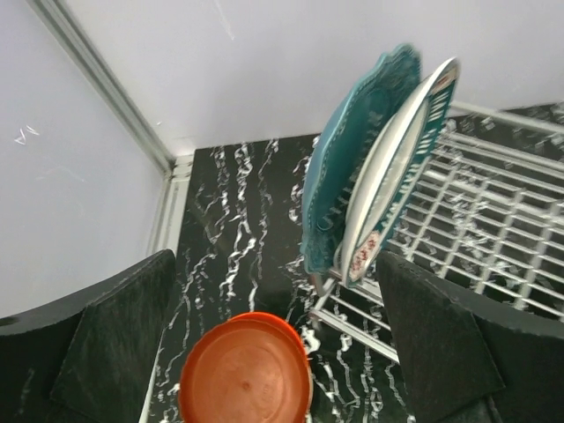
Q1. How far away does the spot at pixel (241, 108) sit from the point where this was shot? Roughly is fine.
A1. Around 656 mm

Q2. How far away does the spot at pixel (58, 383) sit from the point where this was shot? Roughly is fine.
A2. Around 69 mm

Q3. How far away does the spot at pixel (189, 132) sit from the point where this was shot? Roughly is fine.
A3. Around 710 mm

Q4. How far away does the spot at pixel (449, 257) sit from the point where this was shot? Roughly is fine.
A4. Around 518 mm

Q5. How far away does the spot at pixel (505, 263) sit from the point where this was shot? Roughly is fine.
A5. Around 505 mm

